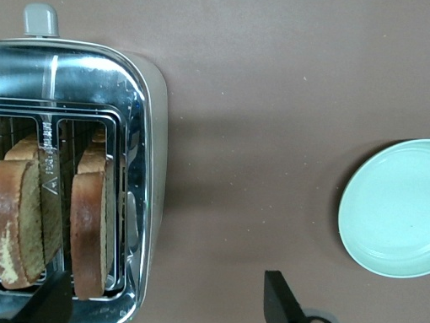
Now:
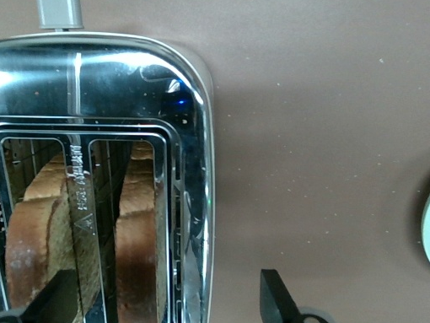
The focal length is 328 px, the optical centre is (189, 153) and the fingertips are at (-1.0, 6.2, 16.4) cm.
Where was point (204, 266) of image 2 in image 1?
[143, 223]
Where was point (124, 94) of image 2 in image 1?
[85, 86]
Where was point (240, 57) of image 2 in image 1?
[192, 70]
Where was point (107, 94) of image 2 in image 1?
[73, 84]
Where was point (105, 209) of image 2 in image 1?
[68, 178]
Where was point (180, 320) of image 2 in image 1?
[124, 271]
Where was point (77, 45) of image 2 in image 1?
[53, 49]
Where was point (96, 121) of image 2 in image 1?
[64, 105]
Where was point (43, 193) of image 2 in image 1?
[19, 157]
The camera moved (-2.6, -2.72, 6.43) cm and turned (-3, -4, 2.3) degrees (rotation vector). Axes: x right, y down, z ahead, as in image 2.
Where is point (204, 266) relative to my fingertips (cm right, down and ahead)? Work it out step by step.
Same point in image 1: (143, 223)
Lens distortion: small
Corrected for the turn = (143, 223) rotated by (3, 4, -2.3) degrees = (169, 206)
Shift in y = 206 - 266 = -60 px
Pixels from centre = 206 - 153 = 53 px
Depth = (focal length · move down - pixels from centre · move ahead) / shift = (328 · (-2.72) - 53 · 6.43) / (-60) = (-892.16 - 340.79) / (-60) = -1232.95 / (-60) = 20.5 cm
Right of the camera = (x - centre x) · depth / focal length = (204 - 189) · 20.5 / 328 = 0.9 cm
Down from the camera = (y - centre y) · depth / focal length = (266 - 153) · 20.5 / 328 = 7.1 cm
From the fingertips = (right, down, depth) - fingertips = (0.9, 7.1, 20.5) - (-1.0, 6.2, 16.4) = (1.9, 0.9, 4.1) cm
Between the fingers? no
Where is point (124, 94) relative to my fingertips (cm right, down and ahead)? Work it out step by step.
Same point in image 1: (85, 86)
Lens distortion: small
Corrected for the turn = (85, 86) rotated by (3, 4, -2.3) degrees = (106, 73)
Shift in y = 73 - 94 = -21 px
Pixels from centre = 73 - 153 = -80 px
Depth = (focal length · move down - pixels from centre · move ahead) / shift = (328 · (-2.72) - (-80) · 6.43) / (-21) = (-892.16 - (-514.4)) / (-21) = -377.76 / (-21) = 18.0 cm
Right of the camera = (x - centre x) · depth / focal length = (124 - 189) · 18.0 / 328 = -3.6 cm
Down from the camera = (y - centre y) · depth / focal length = (94 - 153) · 18.0 / 328 = -3.2 cm
From the fingertips = (right, down, depth) - fingertips = (-3.6, -3.2, 18.0) - (-1.0, 6.2, 16.4) = (-2.6, -9.4, 1.6) cm
Between the fingers? no
